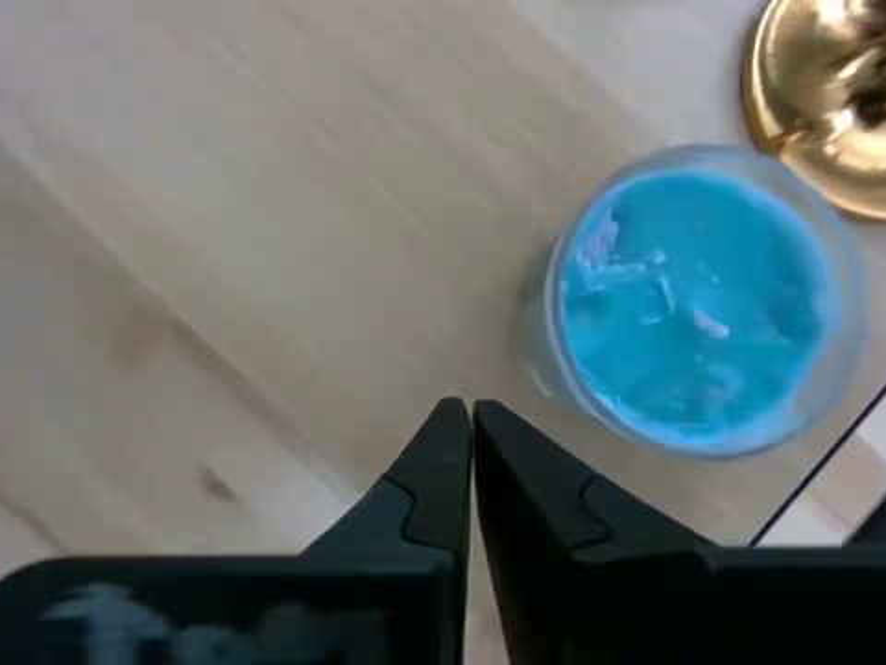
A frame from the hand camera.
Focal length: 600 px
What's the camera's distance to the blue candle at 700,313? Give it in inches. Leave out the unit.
4.2
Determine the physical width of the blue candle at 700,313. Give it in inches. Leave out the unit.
1.9
